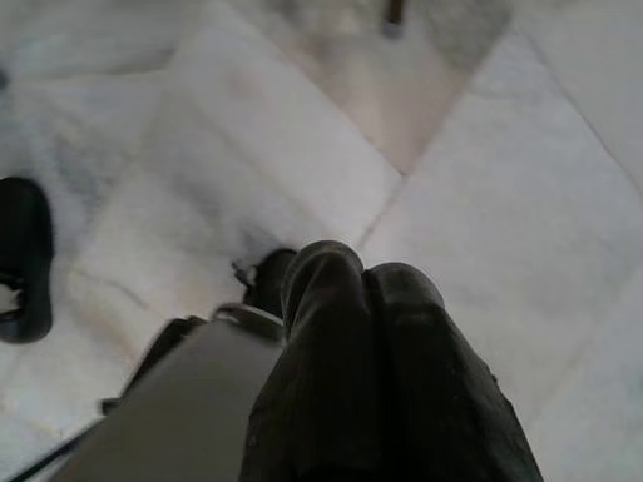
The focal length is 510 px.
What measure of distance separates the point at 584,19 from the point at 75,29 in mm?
598

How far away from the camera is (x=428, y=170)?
61.3 cm

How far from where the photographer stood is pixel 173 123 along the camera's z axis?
1.974 ft

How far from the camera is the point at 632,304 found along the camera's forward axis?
0.644 meters

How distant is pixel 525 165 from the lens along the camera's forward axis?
2.022 feet

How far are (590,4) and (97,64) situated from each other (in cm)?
58.7

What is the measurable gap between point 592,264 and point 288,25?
1.574ft

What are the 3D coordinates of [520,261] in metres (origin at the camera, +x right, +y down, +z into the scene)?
(0.253, 0.026, 0.631)

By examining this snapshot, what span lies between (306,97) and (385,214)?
169 millimetres

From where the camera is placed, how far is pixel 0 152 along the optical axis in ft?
1.978

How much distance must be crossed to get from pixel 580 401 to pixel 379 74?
1.645ft

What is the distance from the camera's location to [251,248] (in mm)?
616

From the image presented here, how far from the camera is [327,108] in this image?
603mm

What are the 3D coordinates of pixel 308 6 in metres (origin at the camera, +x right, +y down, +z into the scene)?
(-0.014, -0.272, 0.592)

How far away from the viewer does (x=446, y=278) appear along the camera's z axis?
0.630 metres

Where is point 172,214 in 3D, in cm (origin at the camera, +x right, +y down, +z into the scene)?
(-17.7, -3.1, 61.1)

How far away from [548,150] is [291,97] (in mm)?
321

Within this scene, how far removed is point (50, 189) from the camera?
608 mm
